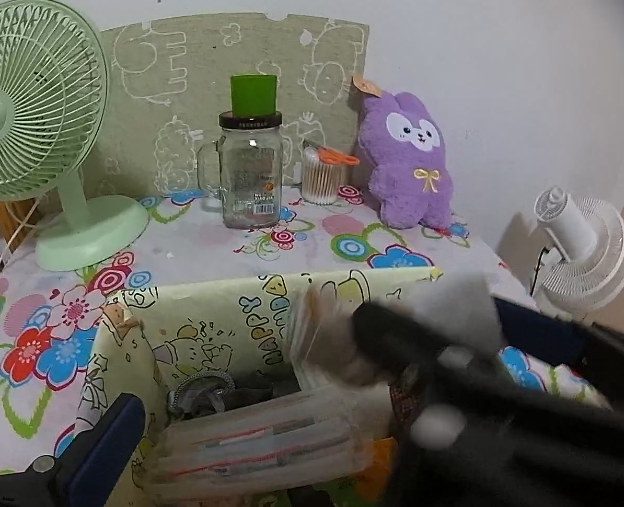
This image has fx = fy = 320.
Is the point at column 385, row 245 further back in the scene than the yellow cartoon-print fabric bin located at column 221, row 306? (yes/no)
yes
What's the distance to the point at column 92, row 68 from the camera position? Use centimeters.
19.8 cm
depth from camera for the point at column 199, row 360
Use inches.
6.9 in
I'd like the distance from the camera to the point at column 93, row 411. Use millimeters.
93 mm
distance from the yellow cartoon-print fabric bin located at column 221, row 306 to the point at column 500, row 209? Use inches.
28.5 in
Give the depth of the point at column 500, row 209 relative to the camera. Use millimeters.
669 mm
